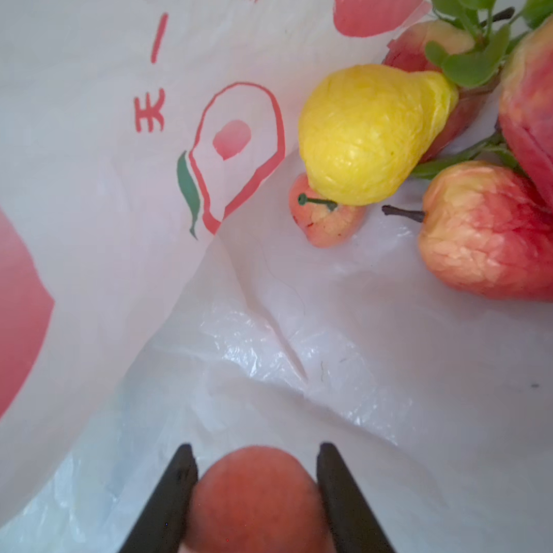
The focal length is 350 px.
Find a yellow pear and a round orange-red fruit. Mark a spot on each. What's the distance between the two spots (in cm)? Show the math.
Yellow pear: at (368, 136), depth ≈ 14.0 cm
Round orange-red fruit: at (257, 512), depth ≈ 7.3 cm
Offset across the image ≈ 10.7 cm
Depth offset = 14.0 - 7.3 = 6.7 cm
Total distance = √(offset across the image² + depth offset²) = √(10.7² + 6.7²) = 12.6 cm
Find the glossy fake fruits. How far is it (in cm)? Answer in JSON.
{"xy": [502, 233], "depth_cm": 12.8}
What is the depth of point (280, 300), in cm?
20.6
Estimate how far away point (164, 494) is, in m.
0.07
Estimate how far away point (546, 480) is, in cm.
13.8
